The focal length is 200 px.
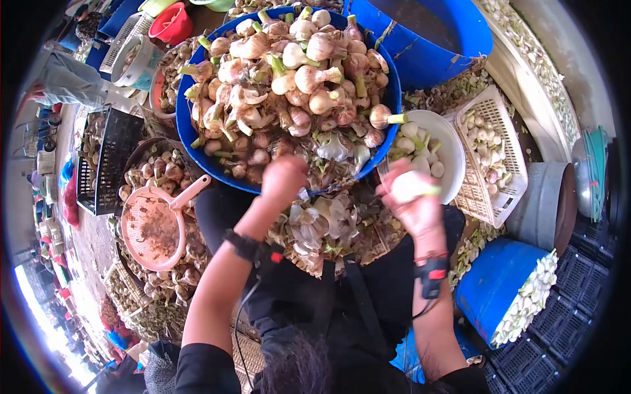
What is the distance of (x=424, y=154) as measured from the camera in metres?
0.616

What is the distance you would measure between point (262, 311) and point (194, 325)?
18.3 cm

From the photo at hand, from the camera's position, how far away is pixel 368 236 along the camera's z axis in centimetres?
62.3

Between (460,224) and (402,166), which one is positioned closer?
(402,166)

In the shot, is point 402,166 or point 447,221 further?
point 447,221

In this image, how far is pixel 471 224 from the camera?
2.927 ft

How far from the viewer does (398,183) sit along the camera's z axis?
299 mm

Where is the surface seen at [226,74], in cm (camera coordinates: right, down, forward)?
(-19.9, -26.2, 37.3)

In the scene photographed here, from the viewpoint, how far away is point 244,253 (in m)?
0.297

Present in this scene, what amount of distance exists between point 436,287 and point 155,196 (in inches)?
27.51

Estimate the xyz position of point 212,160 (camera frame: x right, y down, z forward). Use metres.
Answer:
(-0.280, -0.081, 0.504)

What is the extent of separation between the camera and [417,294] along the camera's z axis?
291 millimetres

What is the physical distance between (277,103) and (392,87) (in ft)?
0.964

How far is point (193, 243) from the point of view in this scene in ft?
1.666

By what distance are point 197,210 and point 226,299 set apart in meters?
0.250

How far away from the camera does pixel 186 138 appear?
459 millimetres

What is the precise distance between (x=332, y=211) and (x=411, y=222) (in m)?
0.232

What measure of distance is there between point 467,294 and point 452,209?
812mm

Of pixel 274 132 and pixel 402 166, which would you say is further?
pixel 274 132

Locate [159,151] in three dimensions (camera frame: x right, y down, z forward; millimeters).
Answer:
(-518, -130, 524)

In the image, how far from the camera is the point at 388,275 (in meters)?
0.431
